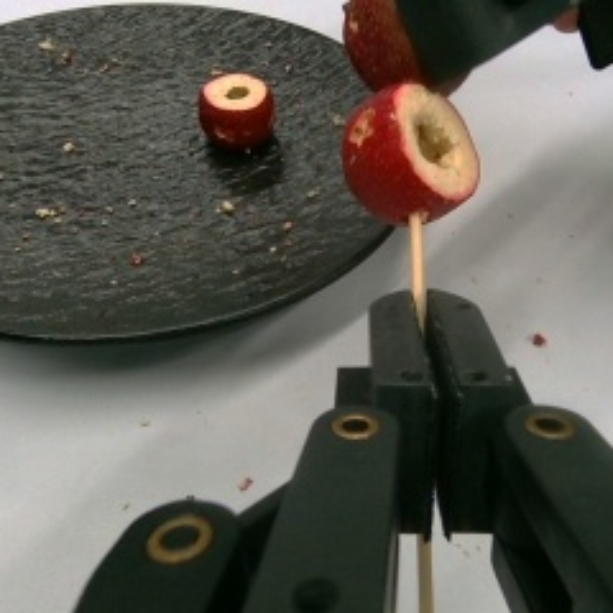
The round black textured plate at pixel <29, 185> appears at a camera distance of 198 millimetres.
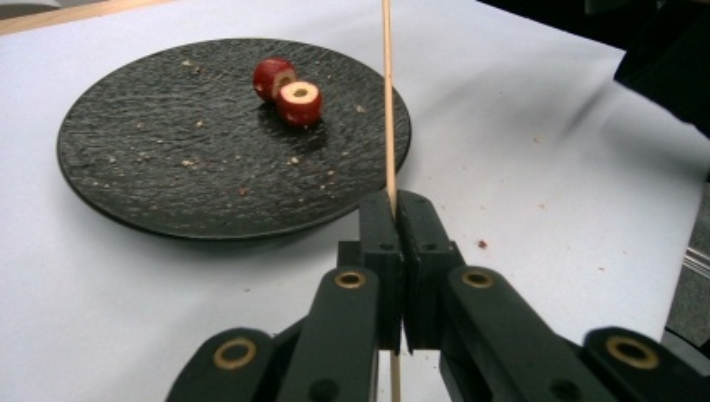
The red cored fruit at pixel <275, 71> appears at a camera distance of 245 millimetres.
